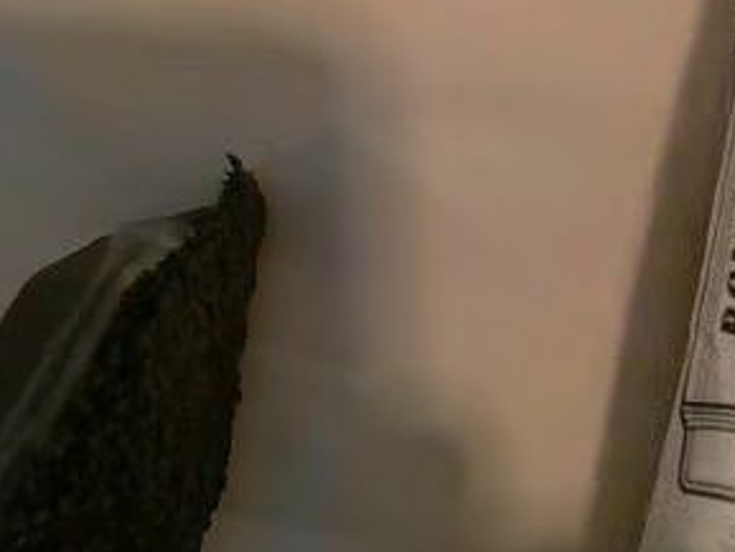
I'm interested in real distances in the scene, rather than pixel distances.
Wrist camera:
pixel [629, 339] → pixel [390, 395] length: 25 mm
pixel [675, 303] z distance from camera: 105 mm
pixel [390, 395] camera depth: 103 mm
pixel [461, 100]/pixel [166, 492] closer to camera: Pixel [166, 492]
